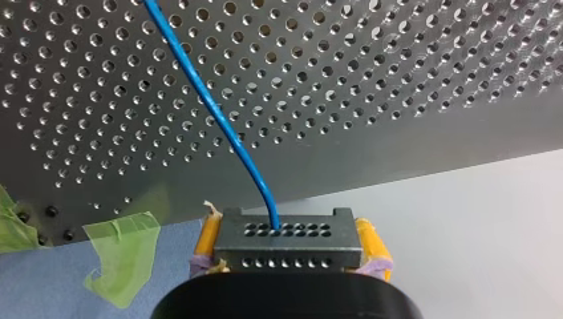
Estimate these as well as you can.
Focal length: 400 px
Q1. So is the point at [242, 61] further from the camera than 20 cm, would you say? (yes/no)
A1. Yes.

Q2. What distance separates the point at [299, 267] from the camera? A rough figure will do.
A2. Roughly 11 cm from the viewpoint.

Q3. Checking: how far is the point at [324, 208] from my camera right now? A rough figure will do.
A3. Close to 39 cm.

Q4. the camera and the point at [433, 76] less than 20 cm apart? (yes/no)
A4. No.

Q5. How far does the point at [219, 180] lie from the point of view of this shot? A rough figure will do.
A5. Approximately 36 cm.

